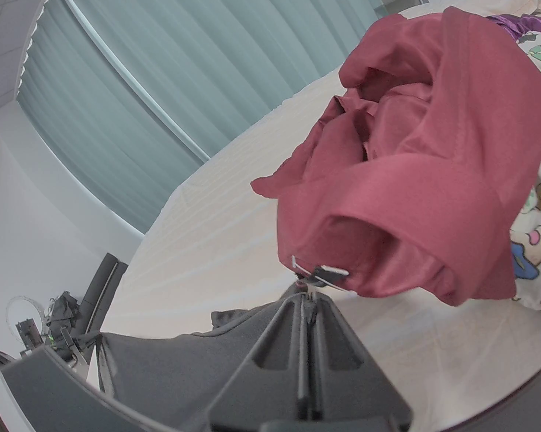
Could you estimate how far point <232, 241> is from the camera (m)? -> 0.324 m
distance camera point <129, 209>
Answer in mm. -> 2035 mm
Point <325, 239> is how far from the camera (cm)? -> 6.5 cm
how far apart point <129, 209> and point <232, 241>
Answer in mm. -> 2348 mm
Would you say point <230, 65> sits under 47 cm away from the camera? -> nope
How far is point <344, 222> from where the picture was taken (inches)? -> 2.3 in
